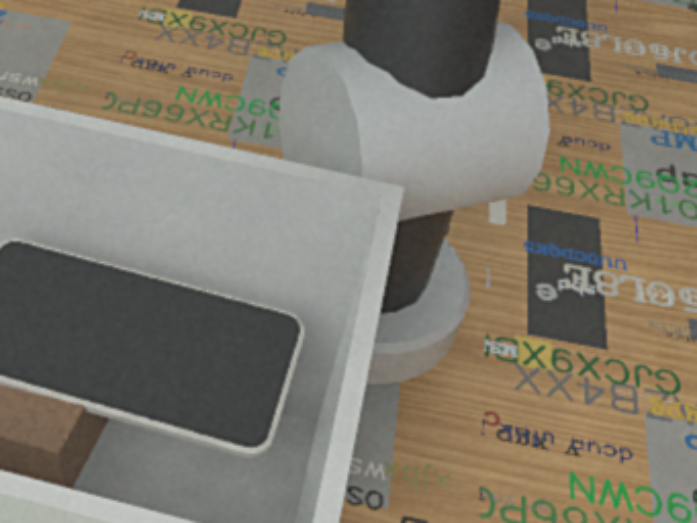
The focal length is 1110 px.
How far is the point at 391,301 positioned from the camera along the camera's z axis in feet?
2.057

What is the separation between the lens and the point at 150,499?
1.820ft

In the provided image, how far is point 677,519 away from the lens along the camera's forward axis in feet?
2.019

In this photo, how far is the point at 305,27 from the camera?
881 mm

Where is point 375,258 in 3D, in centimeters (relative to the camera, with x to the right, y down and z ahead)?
(1.0, -0.1, 46.6)

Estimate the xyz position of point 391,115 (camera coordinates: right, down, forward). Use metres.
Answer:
(0.018, -0.067, 0.528)

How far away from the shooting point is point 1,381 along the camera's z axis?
1.558 ft

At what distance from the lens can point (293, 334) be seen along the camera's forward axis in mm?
505

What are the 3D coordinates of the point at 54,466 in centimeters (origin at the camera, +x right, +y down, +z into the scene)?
(-12.6, 8.8, 46.2)

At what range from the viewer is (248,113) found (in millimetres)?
795

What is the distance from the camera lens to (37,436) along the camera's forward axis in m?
0.459

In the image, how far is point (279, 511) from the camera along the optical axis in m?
0.565
